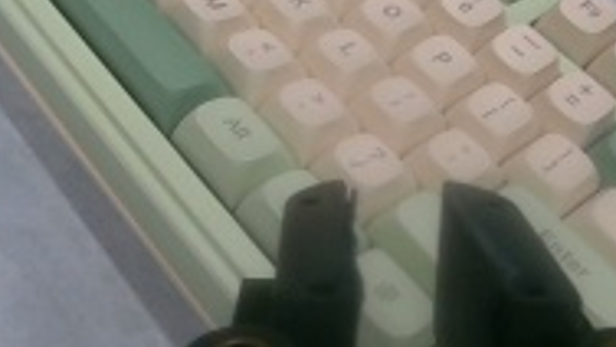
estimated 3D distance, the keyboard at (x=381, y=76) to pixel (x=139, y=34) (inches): 2.2
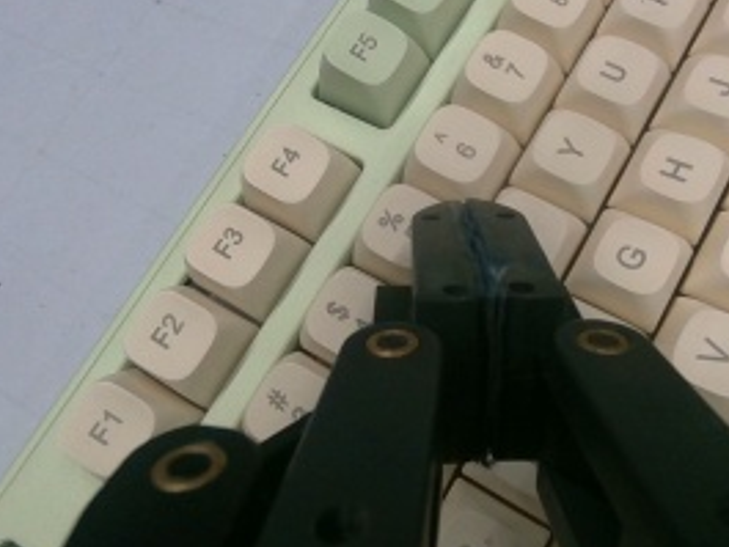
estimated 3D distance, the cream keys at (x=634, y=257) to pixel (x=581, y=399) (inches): 1.7
